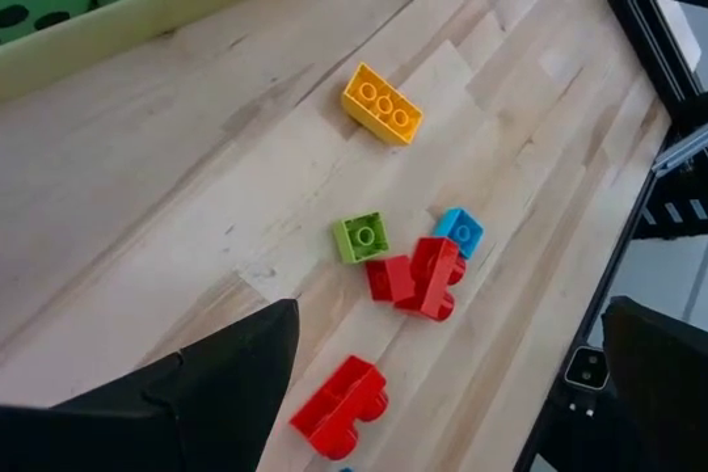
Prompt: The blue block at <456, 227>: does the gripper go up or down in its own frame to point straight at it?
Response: down

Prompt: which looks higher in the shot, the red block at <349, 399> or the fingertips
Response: the fingertips

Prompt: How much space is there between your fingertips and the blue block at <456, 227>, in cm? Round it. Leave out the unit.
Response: 25

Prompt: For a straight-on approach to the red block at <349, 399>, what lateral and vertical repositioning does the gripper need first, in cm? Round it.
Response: left 5 and down 14

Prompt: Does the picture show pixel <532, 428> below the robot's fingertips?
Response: yes

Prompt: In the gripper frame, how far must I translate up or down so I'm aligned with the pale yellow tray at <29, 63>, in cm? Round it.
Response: up 7

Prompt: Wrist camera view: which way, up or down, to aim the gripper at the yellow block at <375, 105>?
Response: up

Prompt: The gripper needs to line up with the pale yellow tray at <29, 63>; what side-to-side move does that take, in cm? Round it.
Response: left 20

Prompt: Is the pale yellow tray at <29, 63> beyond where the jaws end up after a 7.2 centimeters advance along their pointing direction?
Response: yes

